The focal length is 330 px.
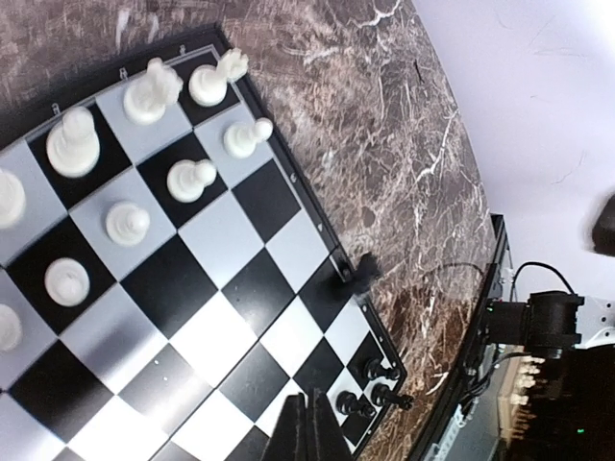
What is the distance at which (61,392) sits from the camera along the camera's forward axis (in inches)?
3.49

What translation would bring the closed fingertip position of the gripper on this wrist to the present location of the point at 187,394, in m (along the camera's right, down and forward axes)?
(-0.050, 0.015, 0.032)

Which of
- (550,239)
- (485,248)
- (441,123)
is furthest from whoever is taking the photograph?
(550,239)

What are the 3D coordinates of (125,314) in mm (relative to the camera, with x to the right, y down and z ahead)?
(-65, 31, 110)

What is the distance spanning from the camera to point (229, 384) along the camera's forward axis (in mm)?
138

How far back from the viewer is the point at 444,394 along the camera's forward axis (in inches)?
13.27

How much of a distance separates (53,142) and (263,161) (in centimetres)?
9.7

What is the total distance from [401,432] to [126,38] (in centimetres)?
37.1

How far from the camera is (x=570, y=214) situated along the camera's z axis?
45.0 centimetres

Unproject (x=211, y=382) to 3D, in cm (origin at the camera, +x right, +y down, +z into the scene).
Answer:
(-3.8, 6.7, 13.2)

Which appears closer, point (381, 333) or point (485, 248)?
point (381, 333)

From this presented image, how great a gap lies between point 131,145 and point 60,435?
117 millimetres

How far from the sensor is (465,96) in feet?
1.46

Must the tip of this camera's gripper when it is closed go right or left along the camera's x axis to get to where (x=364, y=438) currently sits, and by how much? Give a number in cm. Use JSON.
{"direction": "right", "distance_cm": 4.5}

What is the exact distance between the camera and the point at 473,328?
1.272 ft

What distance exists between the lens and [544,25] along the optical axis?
0.990ft

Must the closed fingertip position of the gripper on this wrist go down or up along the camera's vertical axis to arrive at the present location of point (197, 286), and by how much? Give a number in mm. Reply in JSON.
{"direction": "up", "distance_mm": 31}

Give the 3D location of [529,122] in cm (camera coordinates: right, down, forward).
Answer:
(35.8, -16.9, 40.6)

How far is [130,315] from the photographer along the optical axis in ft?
0.36

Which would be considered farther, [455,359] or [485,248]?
[485,248]

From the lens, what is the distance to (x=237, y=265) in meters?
0.14

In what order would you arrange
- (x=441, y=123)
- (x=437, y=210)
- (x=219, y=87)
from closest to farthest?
(x=219, y=87) < (x=437, y=210) < (x=441, y=123)

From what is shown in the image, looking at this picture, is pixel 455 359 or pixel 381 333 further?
pixel 455 359

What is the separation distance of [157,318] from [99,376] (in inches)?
1.31

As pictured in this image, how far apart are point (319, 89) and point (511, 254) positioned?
1.886 feet

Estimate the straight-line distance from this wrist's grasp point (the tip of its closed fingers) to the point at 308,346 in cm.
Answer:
8.0

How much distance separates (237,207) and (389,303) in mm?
164
